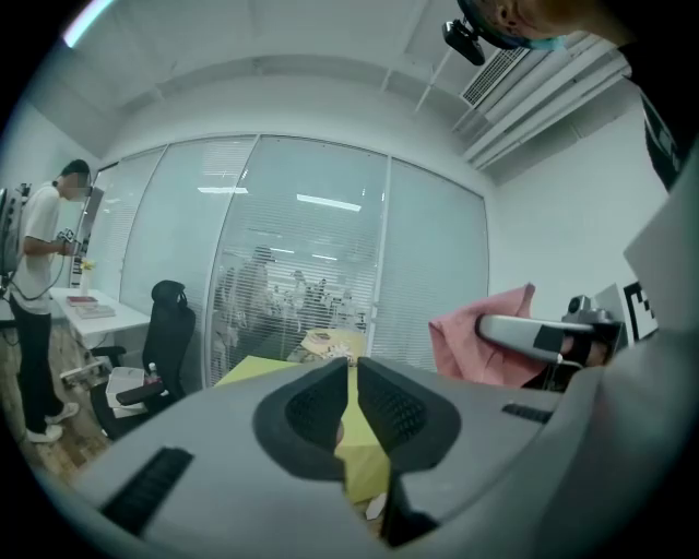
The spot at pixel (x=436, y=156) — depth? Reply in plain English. 116.9cm.
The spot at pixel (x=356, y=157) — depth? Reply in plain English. 105.8cm.
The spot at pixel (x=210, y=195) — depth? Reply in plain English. 85.8cm.
